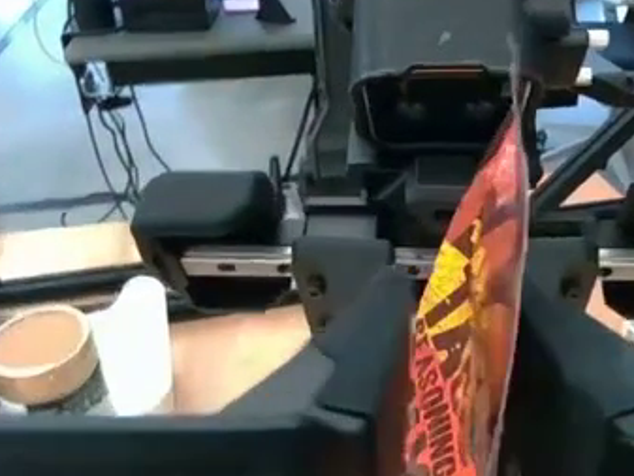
Operator: what move, relative to the hand itself, reaches the white-capped spice jar at <40, 350>
[A] 21.9 centimeters right; 15.4 centimeters down; 21.0 centimeters forward
[B] 21.9 centimeters left; 15.4 centimeters down; 21.0 centimeters forward
[C] 21.9 centimeters right; 15.4 centimeters up; 21.0 centimeters forward
[D] 21.9 centimeters left; 15.4 centimeters up; 21.0 centimeters forward
Robot: [B]
